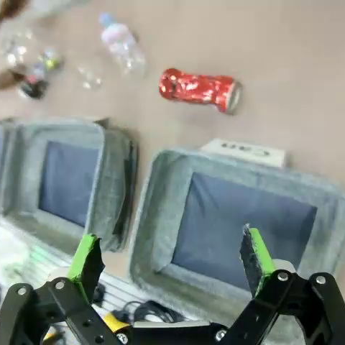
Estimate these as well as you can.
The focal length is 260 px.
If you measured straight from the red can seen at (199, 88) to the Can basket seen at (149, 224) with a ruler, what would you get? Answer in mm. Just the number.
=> 223
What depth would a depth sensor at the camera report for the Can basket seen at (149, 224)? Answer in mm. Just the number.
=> 410
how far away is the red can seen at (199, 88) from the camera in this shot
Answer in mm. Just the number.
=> 374
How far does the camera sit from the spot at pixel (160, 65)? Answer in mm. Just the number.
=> 446
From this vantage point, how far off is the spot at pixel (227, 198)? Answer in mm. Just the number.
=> 391
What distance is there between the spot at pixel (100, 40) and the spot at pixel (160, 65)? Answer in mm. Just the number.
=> 174
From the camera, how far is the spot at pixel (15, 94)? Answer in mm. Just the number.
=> 636
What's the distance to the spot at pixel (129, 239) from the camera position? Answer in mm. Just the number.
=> 472
